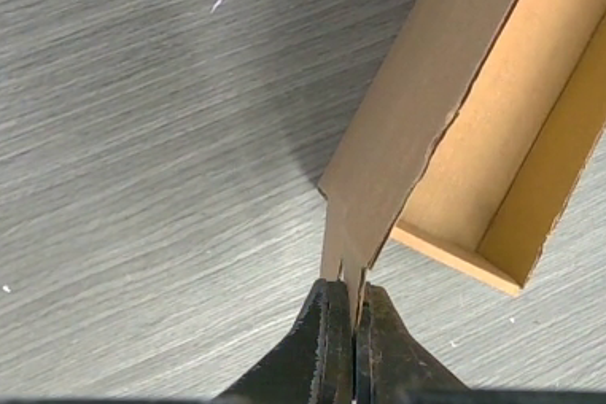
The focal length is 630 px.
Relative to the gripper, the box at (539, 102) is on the right.
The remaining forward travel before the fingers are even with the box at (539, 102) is 154mm.
